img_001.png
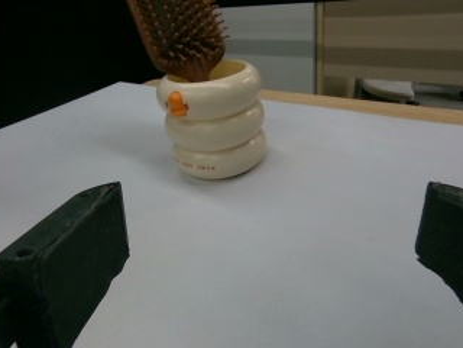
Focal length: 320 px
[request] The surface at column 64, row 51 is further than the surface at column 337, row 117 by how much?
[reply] ~0.650m
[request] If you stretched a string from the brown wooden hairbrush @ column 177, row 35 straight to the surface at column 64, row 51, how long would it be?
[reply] ~0.958m
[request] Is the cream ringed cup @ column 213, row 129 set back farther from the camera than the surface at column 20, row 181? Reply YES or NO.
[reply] NO
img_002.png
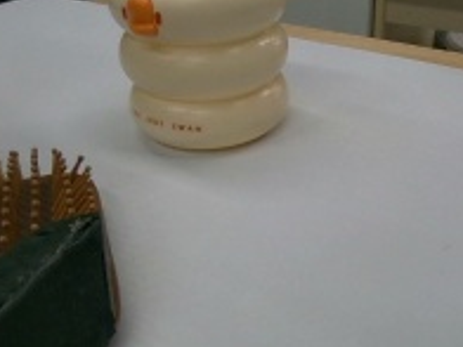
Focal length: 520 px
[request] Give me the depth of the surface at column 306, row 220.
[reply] ~0.253m
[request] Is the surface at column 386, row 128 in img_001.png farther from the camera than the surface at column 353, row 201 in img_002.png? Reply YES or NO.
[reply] YES
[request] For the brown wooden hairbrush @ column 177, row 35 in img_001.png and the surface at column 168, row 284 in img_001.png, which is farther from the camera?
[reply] The brown wooden hairbrush @ column 177, row 35 in img_001.png
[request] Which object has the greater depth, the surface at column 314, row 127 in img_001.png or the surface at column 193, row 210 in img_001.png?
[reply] The surface at column 314, row 127 in img_001.png
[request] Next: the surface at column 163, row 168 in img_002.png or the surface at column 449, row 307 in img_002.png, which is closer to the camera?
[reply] The surface at column 449, row 307 in img_002.png
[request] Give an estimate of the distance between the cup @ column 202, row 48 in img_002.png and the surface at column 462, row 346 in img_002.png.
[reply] ~0.197m
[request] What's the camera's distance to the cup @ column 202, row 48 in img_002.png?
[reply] ~0.285m
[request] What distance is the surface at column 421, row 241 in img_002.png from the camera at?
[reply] ~0.231m
